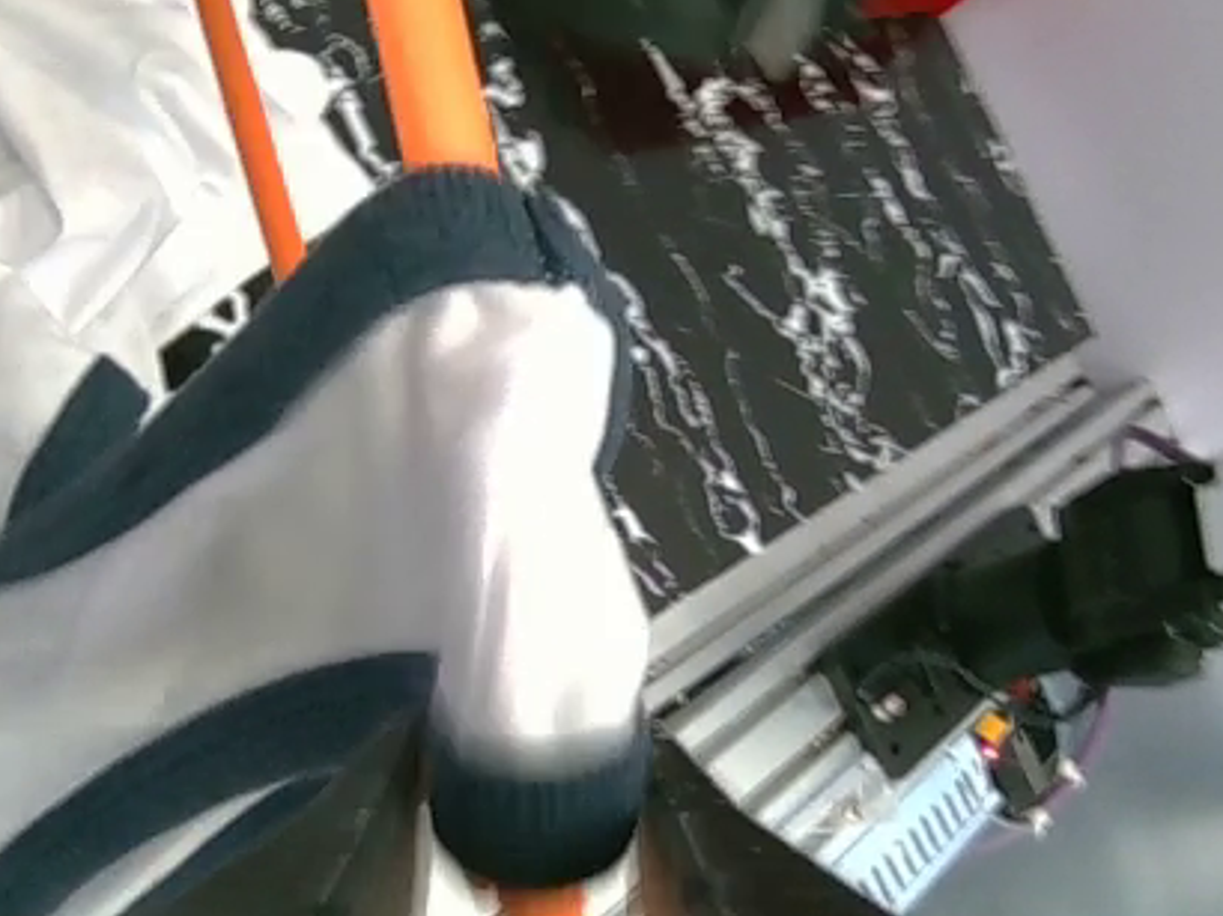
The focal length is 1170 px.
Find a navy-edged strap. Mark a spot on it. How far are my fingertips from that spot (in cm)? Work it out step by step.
Where the fingertips would meet: at (535, 753), depth ≈ 14.9 cm
Navy-edged strap: at (517, 827), depth ≈ 11.5 cm
Forward = object depth - fingertip depth = 11.5 - 14.9 = -3.4 cm
Right of the fingertips ≈ -0.1 cm
Down from the fingertips ≈ 0.3 cm
Straight-line distance = √(forward² + right² + down²) = √((-3.4)² + (-0.1)² + 0.3²) = 3.4 cm
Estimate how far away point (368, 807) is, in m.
0.111
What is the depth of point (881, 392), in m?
0.606
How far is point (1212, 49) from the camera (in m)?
0.671
